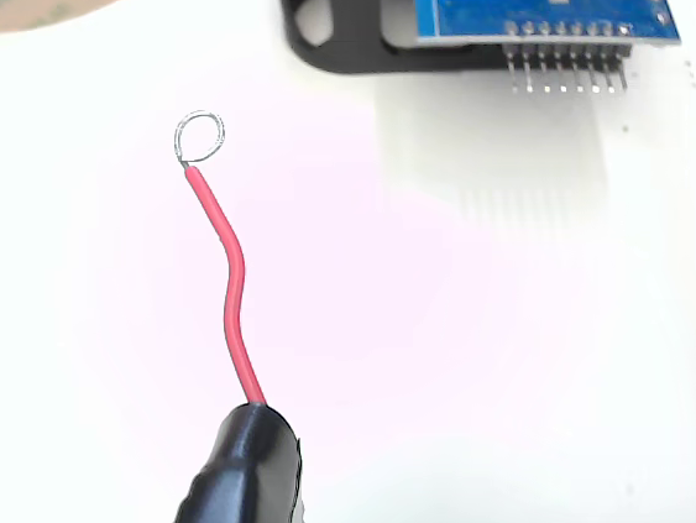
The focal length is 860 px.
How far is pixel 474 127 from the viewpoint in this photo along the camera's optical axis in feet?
1.103

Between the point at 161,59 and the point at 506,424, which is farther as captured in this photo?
the point at 161,59

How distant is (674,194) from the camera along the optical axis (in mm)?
313

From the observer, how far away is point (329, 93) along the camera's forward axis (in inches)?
13.83

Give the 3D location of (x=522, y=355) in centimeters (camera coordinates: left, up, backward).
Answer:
(-6.0, -3.3, -29.0)

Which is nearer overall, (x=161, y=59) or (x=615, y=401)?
(x=615, y=401)

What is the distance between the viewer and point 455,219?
1.042 ft

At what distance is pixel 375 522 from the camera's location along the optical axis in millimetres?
268

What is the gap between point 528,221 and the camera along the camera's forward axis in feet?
1.031

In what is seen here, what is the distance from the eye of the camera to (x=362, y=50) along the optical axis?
34.1cm

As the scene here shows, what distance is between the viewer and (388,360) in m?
0.294

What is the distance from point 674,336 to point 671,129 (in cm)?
9.4

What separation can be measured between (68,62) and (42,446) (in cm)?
18.7

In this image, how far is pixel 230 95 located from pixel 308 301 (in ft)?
0.341

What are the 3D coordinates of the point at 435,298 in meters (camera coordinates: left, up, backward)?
(-0.031, -0.013, -0.303)

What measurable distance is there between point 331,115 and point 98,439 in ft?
0.524

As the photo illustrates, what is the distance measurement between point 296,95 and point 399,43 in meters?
0.050

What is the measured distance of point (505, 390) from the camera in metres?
0.285

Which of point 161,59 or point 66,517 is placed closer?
point 66,517

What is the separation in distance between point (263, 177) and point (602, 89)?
14.6 cm

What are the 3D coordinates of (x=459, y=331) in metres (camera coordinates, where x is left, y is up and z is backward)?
(-0.039, -0.025, -0.297)
